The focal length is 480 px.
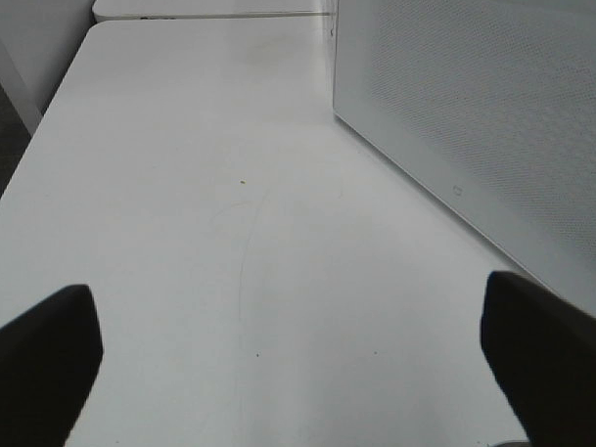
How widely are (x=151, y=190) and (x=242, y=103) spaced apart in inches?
6.36

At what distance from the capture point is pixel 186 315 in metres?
0.406

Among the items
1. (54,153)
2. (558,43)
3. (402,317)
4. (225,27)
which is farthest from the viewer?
(225,27)

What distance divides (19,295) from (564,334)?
44.1 cm

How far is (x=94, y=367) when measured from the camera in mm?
120

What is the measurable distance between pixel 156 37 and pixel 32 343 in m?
0.661

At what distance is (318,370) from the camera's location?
376mm

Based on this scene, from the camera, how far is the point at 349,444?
13.55 inches

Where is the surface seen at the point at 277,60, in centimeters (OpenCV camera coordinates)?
(-2.7, -21.6, 63.0)

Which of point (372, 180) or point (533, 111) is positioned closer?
point (533, 111)

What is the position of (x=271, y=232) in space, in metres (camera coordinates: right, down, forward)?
(-0.025, 0.008, 0.457)

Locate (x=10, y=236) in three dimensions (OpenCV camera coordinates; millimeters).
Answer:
(-274, 12, 462)

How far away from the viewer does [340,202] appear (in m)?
0.477

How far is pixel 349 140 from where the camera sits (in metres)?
0.532

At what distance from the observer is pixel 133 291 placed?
42.1 cm

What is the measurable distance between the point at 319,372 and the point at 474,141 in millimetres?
216

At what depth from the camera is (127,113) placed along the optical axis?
570 millimetres

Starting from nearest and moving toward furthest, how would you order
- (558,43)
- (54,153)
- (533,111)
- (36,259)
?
(558,43) < (533,111) < (36,259) < (54,153)

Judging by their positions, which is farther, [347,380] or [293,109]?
[293,109]

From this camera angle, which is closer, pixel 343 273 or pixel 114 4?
pixel 343 273

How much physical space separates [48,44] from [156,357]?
1.506 feet

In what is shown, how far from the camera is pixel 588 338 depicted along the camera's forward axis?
88 mm

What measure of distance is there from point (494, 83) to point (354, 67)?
6.56 inches
